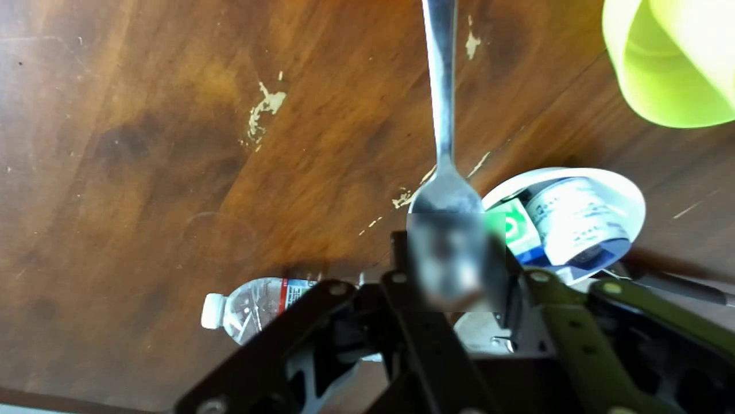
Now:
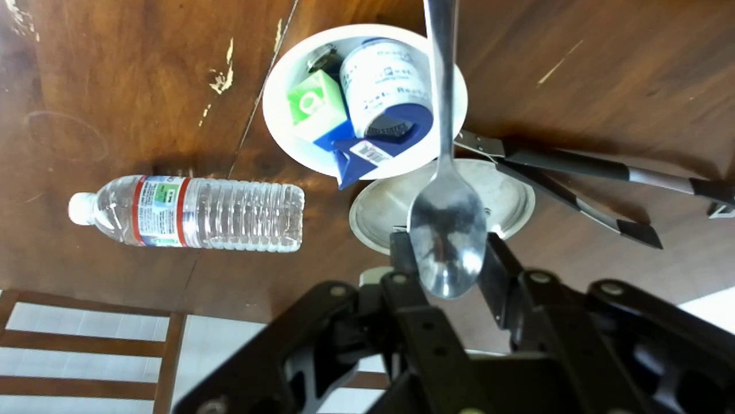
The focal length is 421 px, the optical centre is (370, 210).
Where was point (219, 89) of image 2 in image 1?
[398, 205]
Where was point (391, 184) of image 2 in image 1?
hidden
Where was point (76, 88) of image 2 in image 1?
[262, 194]
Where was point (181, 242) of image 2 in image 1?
hidden
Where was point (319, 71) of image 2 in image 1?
[515, 199]
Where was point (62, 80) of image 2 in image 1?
[254, 186]
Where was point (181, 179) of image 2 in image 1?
hidden
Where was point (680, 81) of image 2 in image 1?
out of view
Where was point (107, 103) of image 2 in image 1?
[283, 209]
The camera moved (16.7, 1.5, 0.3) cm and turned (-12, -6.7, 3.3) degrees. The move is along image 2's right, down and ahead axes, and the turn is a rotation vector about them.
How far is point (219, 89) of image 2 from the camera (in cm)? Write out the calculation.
Match in image 1: (398, 205)
Lens distortion: small
Corrected for the turn = (398, 205) rotated by (12, 6.7, -3.3) degrees = (447, 111)
Disparity in x = 447 - 219 = 228 px
Pixels from centre = 447 - 370 = 77 px
Depth = (focal length * move right - pixels from centre * move ahead) / disparity = (421 * 16.7 - 77 * 0.3) / 228 = (7030.7 - 23.1) / 228 = 7007.6 / 228 = 30.7 cm
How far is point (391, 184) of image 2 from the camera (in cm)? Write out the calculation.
Match in image 1: hidden, so can't triangulate
Estimated depth ≈ 40.7 cm
